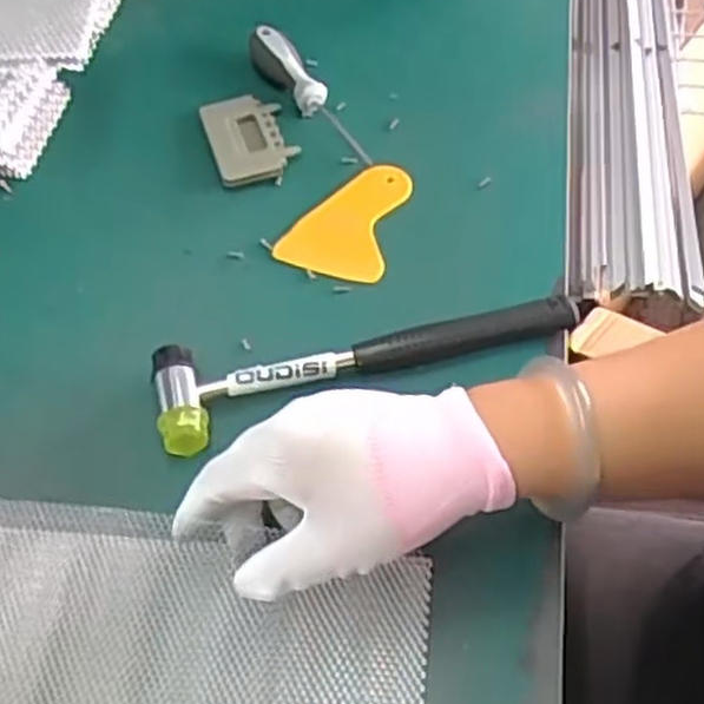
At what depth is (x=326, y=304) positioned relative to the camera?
55.5cm

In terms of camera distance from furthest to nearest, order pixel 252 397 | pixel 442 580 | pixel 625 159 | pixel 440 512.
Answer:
1. pixel 625 159
2. pixel 252 397
3. pixel 442 580
4. pixel 440 512

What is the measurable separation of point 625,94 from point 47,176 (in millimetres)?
649

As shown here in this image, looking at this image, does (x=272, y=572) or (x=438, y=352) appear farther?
(x=438, y=352)

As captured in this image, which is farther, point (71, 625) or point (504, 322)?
point (504, 322)

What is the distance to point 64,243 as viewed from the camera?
583 mm

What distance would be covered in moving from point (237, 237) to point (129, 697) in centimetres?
28.3

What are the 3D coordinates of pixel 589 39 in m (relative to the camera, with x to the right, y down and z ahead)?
(0.255, -0.336, 0.935)

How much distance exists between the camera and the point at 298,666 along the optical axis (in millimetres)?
413

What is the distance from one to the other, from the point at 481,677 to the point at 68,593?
195 mm

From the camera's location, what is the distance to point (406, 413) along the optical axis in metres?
0.406

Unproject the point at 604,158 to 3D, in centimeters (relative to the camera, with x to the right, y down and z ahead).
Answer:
(29.2, -22.3, 100.4)

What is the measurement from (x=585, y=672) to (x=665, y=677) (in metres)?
0.050

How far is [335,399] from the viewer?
1.390 feet

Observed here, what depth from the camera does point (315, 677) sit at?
0.411 m

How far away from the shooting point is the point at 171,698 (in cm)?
40.8

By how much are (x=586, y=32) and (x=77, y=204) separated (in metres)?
0.604

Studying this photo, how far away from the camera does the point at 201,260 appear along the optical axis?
56.7cm

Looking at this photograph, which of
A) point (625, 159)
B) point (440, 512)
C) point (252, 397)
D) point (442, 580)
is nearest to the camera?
point (440, 512)

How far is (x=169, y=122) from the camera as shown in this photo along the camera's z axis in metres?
0.644

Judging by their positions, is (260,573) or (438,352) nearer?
(260,573)

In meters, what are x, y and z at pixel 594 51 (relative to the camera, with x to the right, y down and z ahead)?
(0.263, -0.325, 0.938)

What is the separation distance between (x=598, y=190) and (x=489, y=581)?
0.707 m
